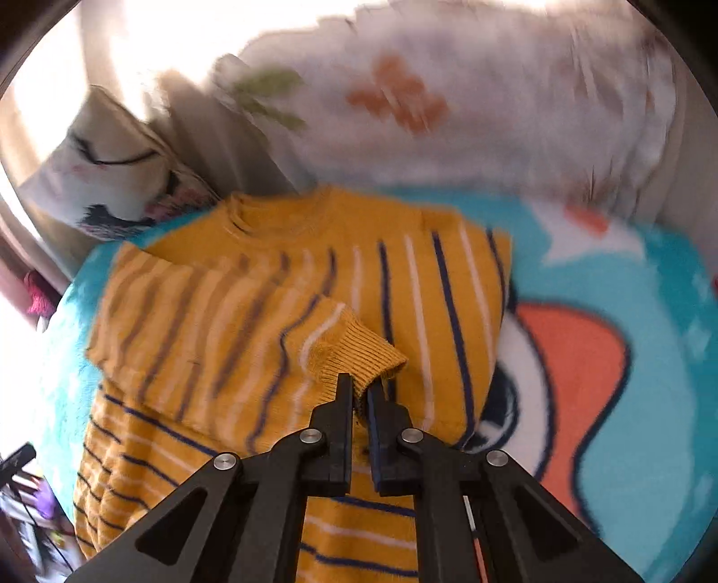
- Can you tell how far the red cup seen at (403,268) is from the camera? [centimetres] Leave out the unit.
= Not in frame.
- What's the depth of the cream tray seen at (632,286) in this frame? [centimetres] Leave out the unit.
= Not visible.
- Where in the image do you see any pillows, and how far from the camera (in centimetres)?
= (449,112), 17.8 cm
- Guess how far the striped sweater seen at (278,314) is from the lens. [centimetres] Leave out the unit.
= 18.5
